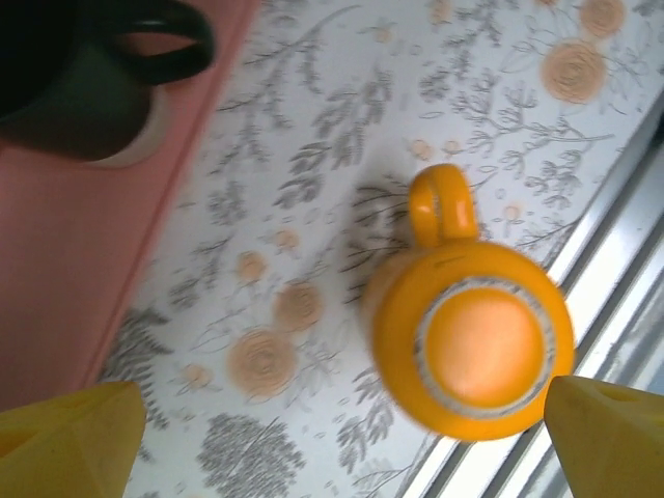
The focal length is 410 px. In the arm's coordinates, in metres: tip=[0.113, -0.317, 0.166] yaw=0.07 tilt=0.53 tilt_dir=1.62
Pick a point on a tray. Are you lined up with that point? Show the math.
Tray: at (79, 227)
Spot straight below the gripper: (338, 325)
Gap right in the picture ≈ -0.156 m
Gap up in the picture ≈ 0.061 m
Picture right, in the arm's axes = (cos(yaw), sin(yaw)) = (cos(0.07), sin(0.07)) = (0.998, 0.070)
Picture up, in the arm's axes = (-sin(yaw), cos(yaw)) = (-0.070, 0.998)
Move = gap right * picture right + gap up * picture up = -0.156 * (0.998, 0.070) + 0.061 * (-0.070, 0.998) = (-0.160, 0.050) m
Target = tip + move = (0.113, -0.317) + (-0.160, 0.050) = (-0.047, -0.267) m
Length of the move = sqrt((-0.160)^2 + 0.050^2) = 0.168 m
Lined up (within 0.02 m)? 0.168 >= 0.02, so no
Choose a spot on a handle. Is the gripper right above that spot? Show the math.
Handle: at (441, 212)
Spot straight below the gripper: (338, 325)
Gap right in the picture ≈ 0.043 m
Gap up in the picture ≈ 0.055 m
Picture right, in the arm's axes = (cos(yaw), sin(yaw)) = (cos(0.07), sin(0.07)) = (0.998, 0.070)
Picture up, in the arm's axes = (-sin(yaw), cos(yaw)) = (-0.070, 0.998)
Move = gap right * picture right + gap up * picture up = 0.043 * (0.998, 0.070) + 0.055 * (-0.070, 0.998) = (0.039, 0.058) m
Target = tip + move = (0.113, -0.317) + (0.039, 0.058) = (0.152, -0.259) m
Length of the move = sqrt(0.039^2 + 0.058^2) = 0.070 m
Lined up (within 0.02 m)? 0.070 >= 0.02, so no
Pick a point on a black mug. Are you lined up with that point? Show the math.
Black mug: at (77, 95)
Spot straight below the gripper: (338, 325)
Gap right in the picture ≈ -0.100 m
Gap up in the picture ≈ 0.099 m
Picture right, in the arm's axes = (cos(yaw), sin(yaw)) = (cos(0.07), sin(0.07)) = (0.998, 0.070)
Picture up, in the arm's axes = (-sin(yaw), cos(yaw)) = (-0.070, 0.998)
Move = gap right * picture right + gap up * picture up = -0.100 * (0.998, 0.070) + 0.099 * (-0.070, 0.998) = (-0.107, 0.092) m
Target = tip + move = (0.113, -0.317) + (-0.107, 0.092) = (0.006, -0.225) m
Length of the move = sqrt((-0.107)^2 + 0.092^2) = 0.141 m
Lined up (within 0.02 m)? 0.141 >= 0.02, so no
